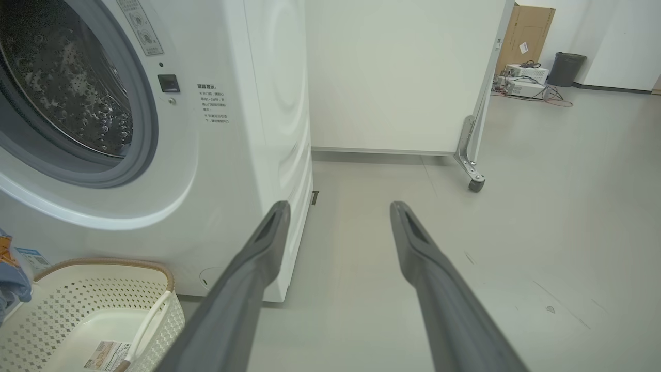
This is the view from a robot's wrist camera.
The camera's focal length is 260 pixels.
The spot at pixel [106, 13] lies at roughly 0.272 meters from the camera.
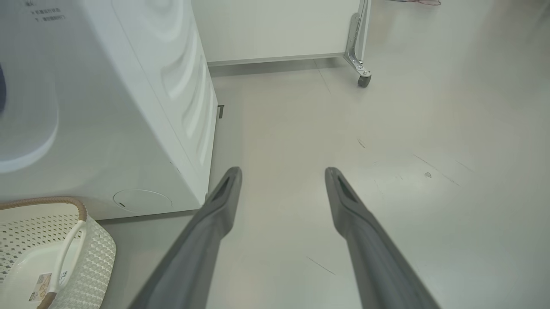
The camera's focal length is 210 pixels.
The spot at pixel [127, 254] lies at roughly 0.475 meters from the camera.
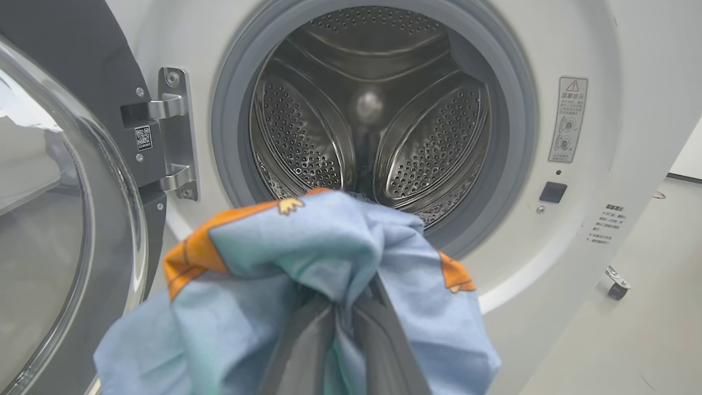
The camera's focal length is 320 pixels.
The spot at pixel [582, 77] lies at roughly 0.285 meters from the camera.
